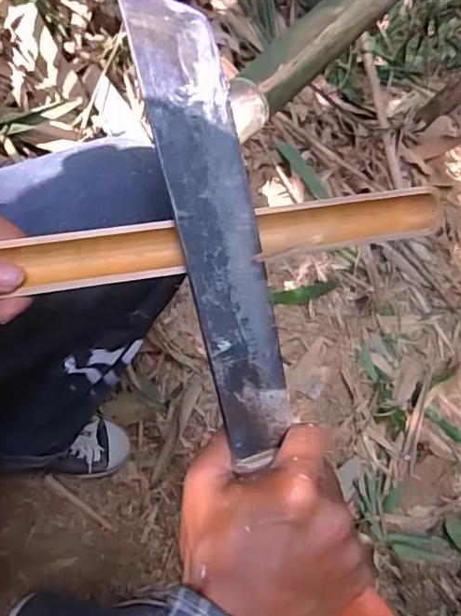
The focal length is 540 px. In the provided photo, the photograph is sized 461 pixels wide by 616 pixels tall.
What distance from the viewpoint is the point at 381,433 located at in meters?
1.336

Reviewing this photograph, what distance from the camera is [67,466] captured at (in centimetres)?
68.8

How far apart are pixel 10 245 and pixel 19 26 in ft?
2.524

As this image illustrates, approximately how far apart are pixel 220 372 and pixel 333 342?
100.7 cm

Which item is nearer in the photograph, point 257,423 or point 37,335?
point 257,423

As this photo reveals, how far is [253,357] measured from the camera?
11.62 inches

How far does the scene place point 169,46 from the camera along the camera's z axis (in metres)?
0.278

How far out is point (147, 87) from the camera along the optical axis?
27.3cm

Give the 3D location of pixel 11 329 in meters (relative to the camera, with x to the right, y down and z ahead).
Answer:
(-0.162, 0.016, 0.386)

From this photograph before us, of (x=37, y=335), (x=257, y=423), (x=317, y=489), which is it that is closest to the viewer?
(x=317, y=489)

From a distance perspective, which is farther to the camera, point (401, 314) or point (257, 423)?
point (401, 314)

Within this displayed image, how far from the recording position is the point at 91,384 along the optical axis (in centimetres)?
53.3

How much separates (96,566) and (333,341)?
2.463 ft

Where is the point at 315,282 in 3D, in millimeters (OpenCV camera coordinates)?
(200, -59, 1320)

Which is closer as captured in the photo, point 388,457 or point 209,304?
point 209,304

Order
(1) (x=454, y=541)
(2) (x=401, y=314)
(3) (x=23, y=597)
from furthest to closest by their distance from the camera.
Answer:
(2) (x=401, y=314) → (1) (x=454, y=541) → (3) (x=23, y=597)

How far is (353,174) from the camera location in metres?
1.504

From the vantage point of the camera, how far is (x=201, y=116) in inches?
11.15

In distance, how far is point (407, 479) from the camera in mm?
1335

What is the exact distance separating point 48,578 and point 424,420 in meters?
1.086

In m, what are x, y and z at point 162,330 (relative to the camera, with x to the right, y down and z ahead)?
(-0.134, 0.046, 1.053)

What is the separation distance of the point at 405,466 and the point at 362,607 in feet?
3.609

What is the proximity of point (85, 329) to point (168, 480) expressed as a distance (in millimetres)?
515
